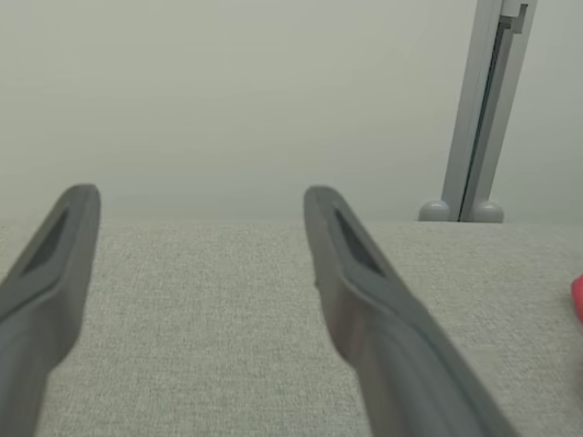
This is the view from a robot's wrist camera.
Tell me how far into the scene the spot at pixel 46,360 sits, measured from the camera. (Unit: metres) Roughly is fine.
0.08
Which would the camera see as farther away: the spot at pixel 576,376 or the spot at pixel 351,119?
spot at pixel 351,119
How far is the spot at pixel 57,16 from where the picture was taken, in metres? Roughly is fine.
0.61
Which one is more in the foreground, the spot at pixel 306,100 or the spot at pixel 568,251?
spot at pixel 568,251
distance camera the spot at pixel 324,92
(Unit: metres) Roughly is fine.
0.68
